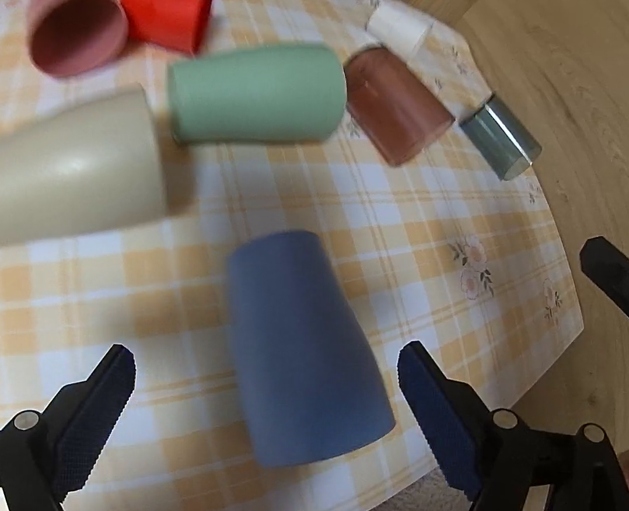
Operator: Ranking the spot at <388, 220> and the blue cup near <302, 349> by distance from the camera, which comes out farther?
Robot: the spot at <388, 220>
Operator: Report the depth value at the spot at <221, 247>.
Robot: 8.2 in
